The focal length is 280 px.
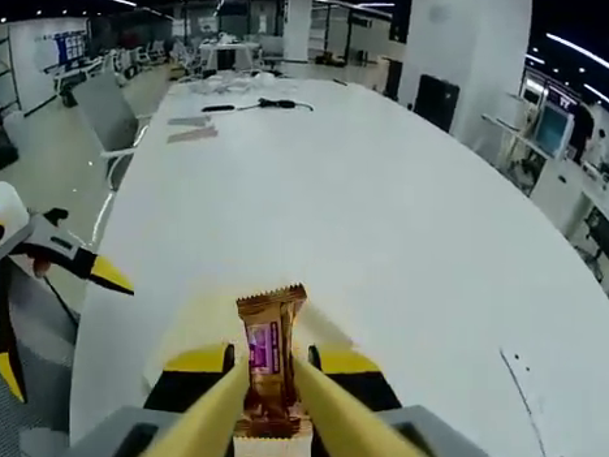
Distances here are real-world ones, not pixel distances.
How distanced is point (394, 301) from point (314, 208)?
22.3 cm

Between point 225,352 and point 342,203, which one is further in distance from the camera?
point 342,203

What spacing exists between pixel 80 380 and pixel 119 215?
1.028 ft

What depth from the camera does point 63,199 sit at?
5.428ft

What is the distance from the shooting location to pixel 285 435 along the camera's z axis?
0.104 metres

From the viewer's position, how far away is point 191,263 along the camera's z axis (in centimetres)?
36.9

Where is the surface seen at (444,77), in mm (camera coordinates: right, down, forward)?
(1472, -1514, 2233)

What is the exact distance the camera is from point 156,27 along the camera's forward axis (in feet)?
14.505

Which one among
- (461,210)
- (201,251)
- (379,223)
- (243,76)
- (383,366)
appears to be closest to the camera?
(383,366)

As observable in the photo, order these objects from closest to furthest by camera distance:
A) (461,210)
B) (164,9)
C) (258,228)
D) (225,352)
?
(225,352) → (258,228) → (461,210) → (164,9)

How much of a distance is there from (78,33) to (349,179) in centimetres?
743.5

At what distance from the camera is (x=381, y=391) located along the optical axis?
0.075 m

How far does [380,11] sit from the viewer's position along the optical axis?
467.4 centimetres

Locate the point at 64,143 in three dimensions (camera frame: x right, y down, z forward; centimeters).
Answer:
(-308.1, -111.9, 242.1)

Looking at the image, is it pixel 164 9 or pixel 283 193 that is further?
pixel 164 9

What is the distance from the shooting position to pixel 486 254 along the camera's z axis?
0.469 meters

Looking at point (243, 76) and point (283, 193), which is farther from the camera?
point (243, 76)

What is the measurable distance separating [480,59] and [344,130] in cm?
227.0

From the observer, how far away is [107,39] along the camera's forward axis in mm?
4008

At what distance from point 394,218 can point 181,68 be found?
6.046m

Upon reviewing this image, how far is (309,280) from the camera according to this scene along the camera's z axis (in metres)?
0.376

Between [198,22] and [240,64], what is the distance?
199.2cm

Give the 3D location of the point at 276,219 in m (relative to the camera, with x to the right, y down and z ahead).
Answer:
(-0.048, -0.015, 0.466)
